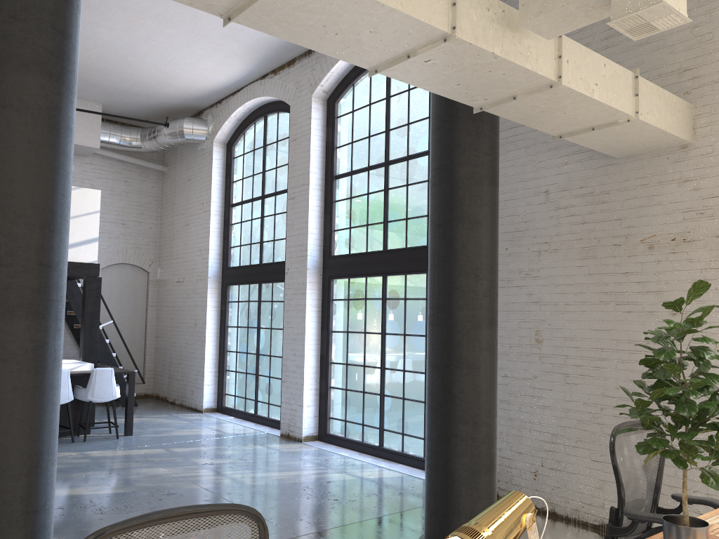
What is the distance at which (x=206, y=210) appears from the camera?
11.0 m

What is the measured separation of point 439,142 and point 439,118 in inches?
7.3

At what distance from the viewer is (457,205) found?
454 centimetres

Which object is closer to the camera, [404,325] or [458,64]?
[458,64]

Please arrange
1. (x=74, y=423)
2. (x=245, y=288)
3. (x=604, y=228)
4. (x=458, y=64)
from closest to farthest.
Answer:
(x=458, y=64) < (x=604, y=228) < (x=74, y=423) < (x=245, y=288)

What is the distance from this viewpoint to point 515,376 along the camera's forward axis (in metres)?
5.73

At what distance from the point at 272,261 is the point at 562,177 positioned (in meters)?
5.35

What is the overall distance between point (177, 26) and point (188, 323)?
5.25 metres

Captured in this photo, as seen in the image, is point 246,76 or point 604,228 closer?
point 604,228

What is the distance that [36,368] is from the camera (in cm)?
265

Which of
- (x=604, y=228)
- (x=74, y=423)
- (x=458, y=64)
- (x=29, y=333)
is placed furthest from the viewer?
(x=74, y=423)

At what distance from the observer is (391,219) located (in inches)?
302

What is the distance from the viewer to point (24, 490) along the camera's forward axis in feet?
8.54

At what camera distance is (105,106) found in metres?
11.3

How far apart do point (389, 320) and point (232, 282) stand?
4012 millimetres

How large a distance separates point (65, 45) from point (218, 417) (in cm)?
826

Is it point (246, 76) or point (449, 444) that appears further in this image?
point (246, 76)

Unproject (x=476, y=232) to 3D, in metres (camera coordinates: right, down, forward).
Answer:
(0.85, -0.34, 4.52)

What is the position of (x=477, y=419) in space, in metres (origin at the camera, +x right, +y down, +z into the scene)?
(0.84, 1.00, 4.43)

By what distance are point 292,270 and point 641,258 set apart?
4983 millimetres

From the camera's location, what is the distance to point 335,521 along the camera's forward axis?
5.07 meters

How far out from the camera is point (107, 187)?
12.0 m

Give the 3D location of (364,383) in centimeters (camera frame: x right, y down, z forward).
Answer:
(6, 132, 787)
